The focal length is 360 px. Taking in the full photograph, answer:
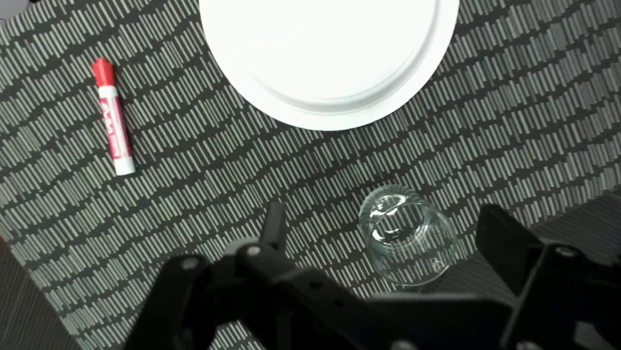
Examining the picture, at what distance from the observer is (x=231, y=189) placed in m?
0.400

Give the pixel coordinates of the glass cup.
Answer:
[410, 238]

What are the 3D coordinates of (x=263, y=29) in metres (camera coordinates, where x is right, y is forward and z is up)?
(-0.051, 0.363, 0.149)

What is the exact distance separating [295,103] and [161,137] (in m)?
0.150

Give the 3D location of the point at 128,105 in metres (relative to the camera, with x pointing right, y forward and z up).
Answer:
(-0.196, 0.378, 0.074)

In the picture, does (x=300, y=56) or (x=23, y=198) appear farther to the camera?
(x=23, y=198)

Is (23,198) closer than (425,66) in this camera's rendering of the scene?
No

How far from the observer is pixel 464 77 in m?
0.379

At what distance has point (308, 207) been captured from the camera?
1.329 feet

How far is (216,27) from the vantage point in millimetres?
359

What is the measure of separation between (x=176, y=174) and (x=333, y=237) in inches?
7.47

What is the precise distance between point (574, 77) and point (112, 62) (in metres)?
0.485

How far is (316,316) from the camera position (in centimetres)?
8.2

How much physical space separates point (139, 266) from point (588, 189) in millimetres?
523

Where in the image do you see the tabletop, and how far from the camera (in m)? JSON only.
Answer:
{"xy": [193, 146], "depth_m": 0.390}

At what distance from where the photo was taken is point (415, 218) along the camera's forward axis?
0.398m

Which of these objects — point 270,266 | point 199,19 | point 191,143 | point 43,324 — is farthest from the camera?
point 43,324

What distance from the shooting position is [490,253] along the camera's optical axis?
0.148m

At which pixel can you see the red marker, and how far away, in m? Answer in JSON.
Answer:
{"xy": [114, 121], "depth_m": 0.371}

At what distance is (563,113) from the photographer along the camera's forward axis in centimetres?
38.7

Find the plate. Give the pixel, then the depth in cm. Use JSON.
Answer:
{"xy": [330, 53], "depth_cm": 37.1}
